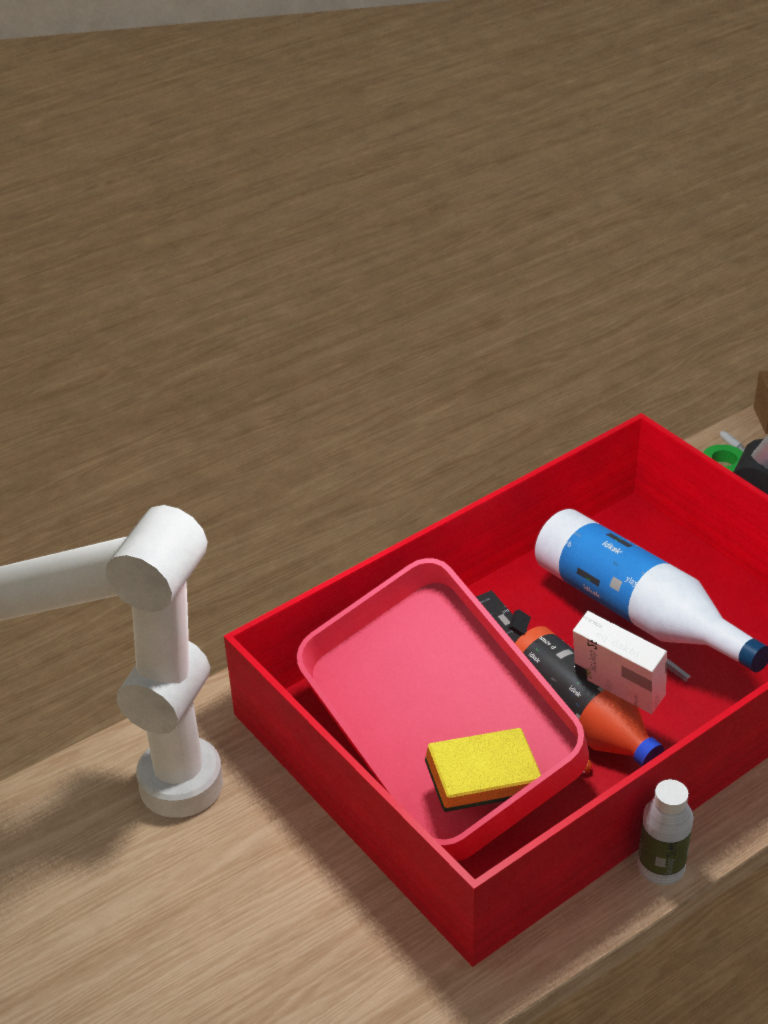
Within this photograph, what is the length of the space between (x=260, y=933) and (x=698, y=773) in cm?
45.1

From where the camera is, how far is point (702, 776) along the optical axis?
59.84 inches

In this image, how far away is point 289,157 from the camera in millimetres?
4060

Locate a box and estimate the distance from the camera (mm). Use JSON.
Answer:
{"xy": [620, 662], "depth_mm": 1519}

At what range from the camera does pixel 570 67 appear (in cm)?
443.1

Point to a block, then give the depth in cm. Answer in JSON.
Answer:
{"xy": [519, 622], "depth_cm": 164.5}

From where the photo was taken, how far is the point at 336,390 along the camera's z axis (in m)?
3.258

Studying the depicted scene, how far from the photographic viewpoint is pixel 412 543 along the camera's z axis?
1695mm

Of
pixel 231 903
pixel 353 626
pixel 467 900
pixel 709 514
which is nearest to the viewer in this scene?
pixel 467 900

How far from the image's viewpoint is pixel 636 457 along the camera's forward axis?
74.31 inches

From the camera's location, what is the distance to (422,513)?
294.5 centimetres

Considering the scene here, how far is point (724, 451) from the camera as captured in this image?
6.433 feet

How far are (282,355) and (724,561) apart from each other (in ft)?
5.603

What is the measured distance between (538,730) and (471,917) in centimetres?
24.3

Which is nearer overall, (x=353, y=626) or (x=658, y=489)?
(x=353, y=626)

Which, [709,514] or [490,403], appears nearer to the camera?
[709,514]

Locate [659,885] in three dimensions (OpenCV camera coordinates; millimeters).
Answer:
(265, 359, 1481)

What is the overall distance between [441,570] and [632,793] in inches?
13.00

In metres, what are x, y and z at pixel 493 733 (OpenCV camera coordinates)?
(0.108, 0.219, 1.524)
